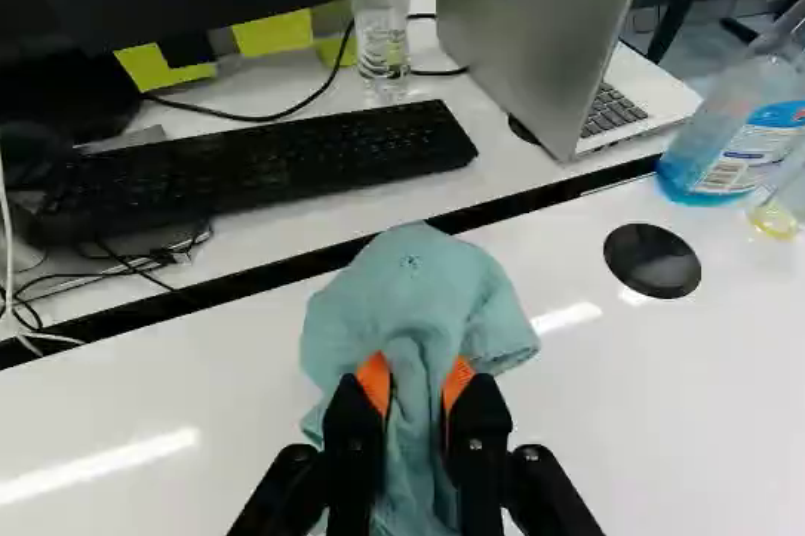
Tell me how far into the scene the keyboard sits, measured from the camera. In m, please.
0.357
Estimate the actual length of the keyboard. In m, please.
0.434
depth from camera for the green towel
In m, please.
0.140
